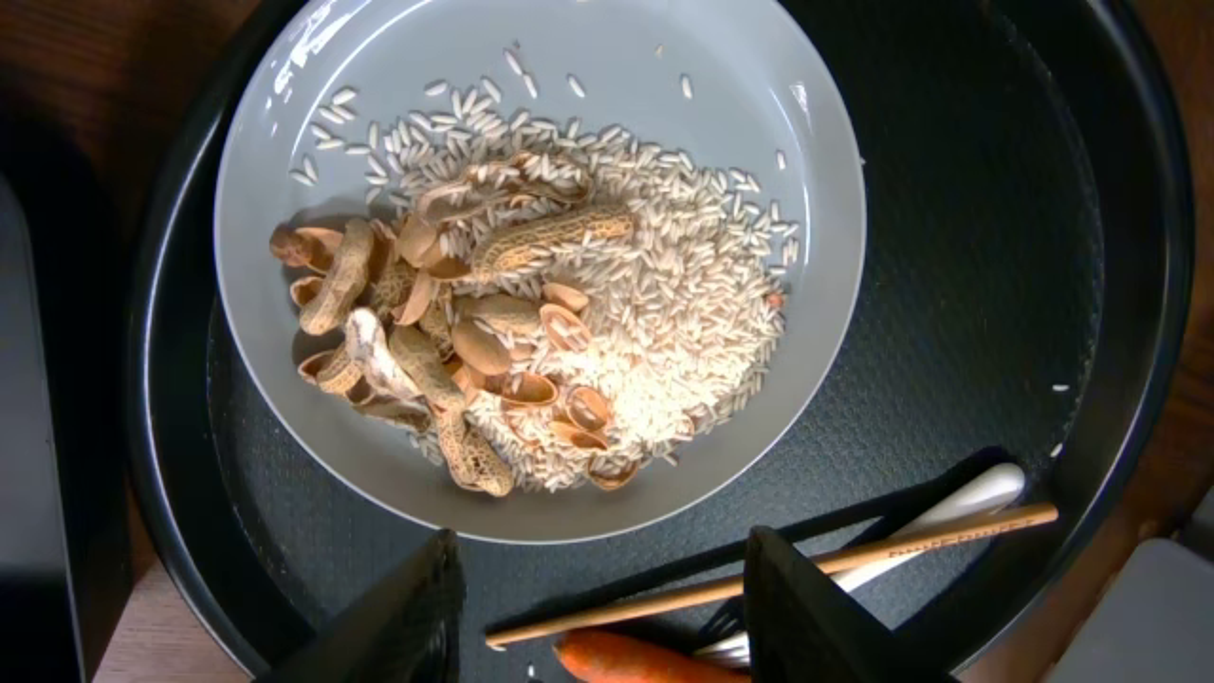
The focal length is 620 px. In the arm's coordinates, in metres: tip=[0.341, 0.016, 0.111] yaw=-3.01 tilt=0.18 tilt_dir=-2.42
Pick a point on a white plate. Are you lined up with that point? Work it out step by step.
White plate: pixel (285, 171)
Where the gripper would land: (559, 351)
Gap right in the picture: about -0.073 m
Gap up in the picture: about 0.050 m
Picture right, in the arm's axes = (cos(yaw), sin(yaw)) = (cos(-3.01), sin(-3.01)) = (-0.991, -0.131)
Picture up, in the arm's axes = (-sin(yaw), cos(yaw)) = (0.131, -0.991)
Move = gap right * picture right + gap up * picture up = -0.073 * (-0.991, -0.131) + 0.050 * (0.131, -0.991) = (0.079, -0.040) m
New position = tip + move = (0.341, 0.016) + (0.079, -0.040) = (0.420, -0.024) m
Distance to move = sqrt(0.079^2 + (-0.040)^2) = 0.089 m
Lined up (within 0.02 m)? 0.089 >= 0.02, so no
